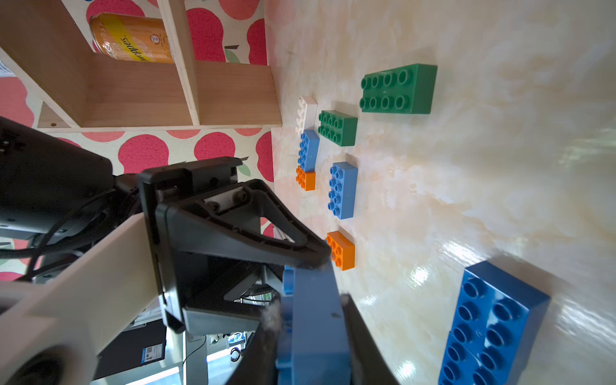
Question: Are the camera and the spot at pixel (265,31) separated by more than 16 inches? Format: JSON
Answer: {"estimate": true}

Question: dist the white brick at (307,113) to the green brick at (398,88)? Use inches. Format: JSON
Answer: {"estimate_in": 8.2}

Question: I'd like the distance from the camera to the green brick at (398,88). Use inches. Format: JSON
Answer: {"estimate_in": 6.5}

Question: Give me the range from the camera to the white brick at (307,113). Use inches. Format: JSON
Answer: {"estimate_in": 14.0}

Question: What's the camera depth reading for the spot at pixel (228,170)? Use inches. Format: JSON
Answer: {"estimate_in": 5.9}

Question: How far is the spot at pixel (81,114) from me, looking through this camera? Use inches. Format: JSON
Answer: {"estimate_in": 18.0}

